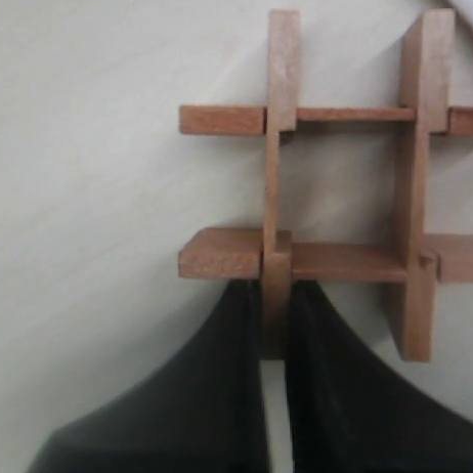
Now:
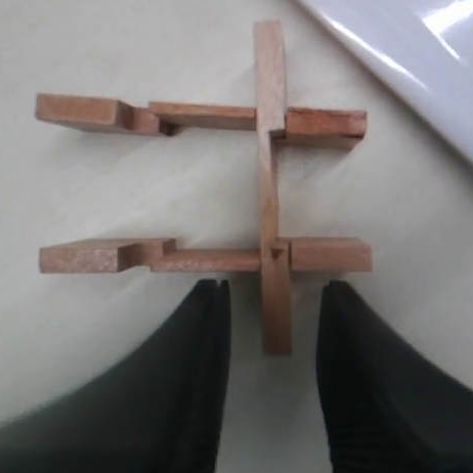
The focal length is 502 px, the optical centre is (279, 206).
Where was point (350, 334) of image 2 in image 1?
on the gripper
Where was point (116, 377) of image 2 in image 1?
on the gripper
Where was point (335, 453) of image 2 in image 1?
on the gripper
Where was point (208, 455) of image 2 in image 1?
on the gripper
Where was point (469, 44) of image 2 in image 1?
out of view
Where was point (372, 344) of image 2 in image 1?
on the gripper
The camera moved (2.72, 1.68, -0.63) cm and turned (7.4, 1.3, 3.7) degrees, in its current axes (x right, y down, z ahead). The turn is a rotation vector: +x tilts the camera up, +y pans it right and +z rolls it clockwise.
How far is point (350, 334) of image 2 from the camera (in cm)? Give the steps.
Same point in image 1: it moves with the camera, so can't triangulate
Depth by eye ≈ 8.9 cm
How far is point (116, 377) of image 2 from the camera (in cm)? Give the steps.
Same point in image 1: it moves with the camera, so can't triangulate
Depth by eye ≈ 7.4 cm
